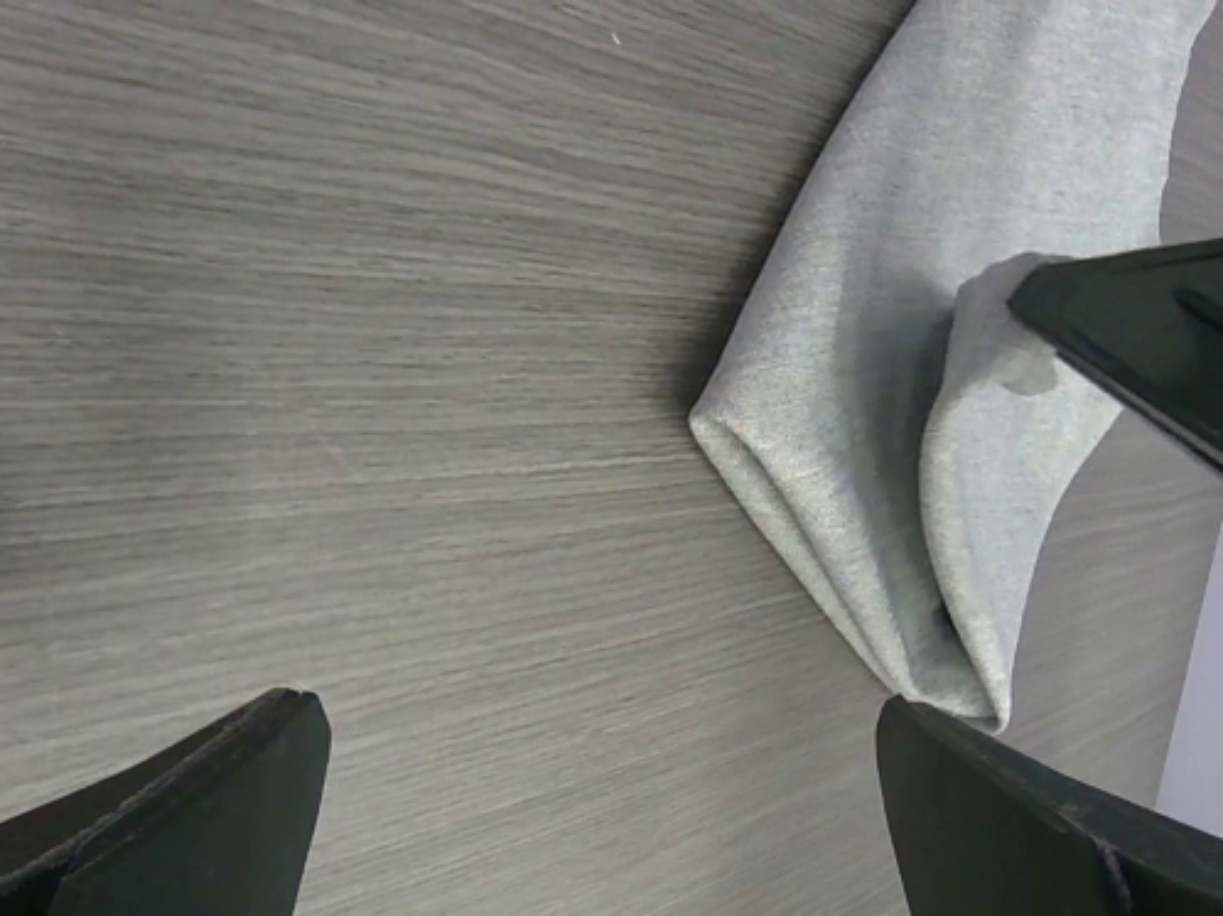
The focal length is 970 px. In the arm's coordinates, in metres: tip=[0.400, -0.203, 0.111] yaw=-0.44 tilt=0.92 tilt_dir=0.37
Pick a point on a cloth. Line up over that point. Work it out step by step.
Cloth: at (1003, 133)
Going straight down, the gripper lands at: (319, 596)
Gap right in the picture ~ 0.272 m
Gap up in the picture ~ 0.130 m
Picture right, in the arm's axes = (cos(yaw), sin(yaw)) = (cos(-0.44), sin(-0.44)) = (0.905, -0.426)
Picture up, in the arm's axes = (-sin(yaw), cos(yaw)) = (0.426, 0.905)
Move = gap right * picture right + gap up * picture up = 0.272 * (0.905, -0.426) + 0.130 * (0.426, 0.905) = (0.302, 0.002) m
Target = tip + move = (0.400, -0.203) + (0.302, 0.002) = (0.702, -0.201) m
Length of the move = sqrt(0.302**2 + 0.002**2) = 0.302 m
Lined up already (within 0.02 m)? 0.302 >= 0.02, so no
